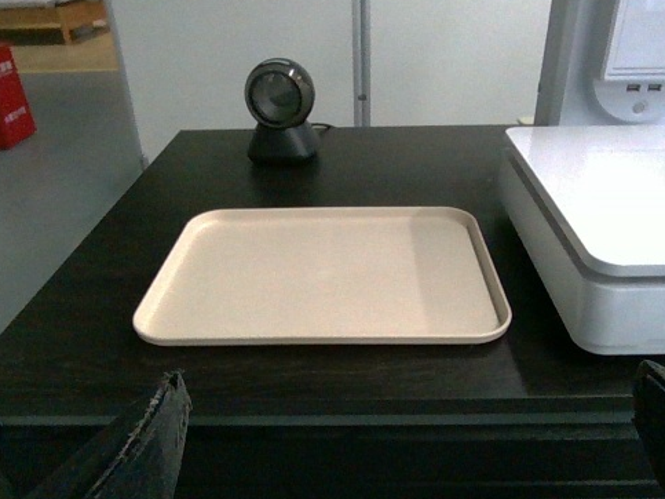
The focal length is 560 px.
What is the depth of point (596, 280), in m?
0.367
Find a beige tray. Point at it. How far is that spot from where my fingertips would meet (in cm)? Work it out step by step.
Where the fingertips would meet: pixel (406, 380), depth ≈ 10.0 cm
Beige tray: pixel (325, 275), depth ≈ 50.7 cm
Ahead = object depth - fingertip depth = 50.7 - 10.0 = 40.7 cm
Right of the fingertips ≈ -3.9 cm
Down from the fingertips ≈ -0.4 cm
Total distance = sqrt(ahead^2 + right^2 + down^2) = sqrt(40.7^2 + (-3.9)^2 + (-0.4)^2) = 40.9 cm
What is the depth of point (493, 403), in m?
0.377
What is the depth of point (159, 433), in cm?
8.2
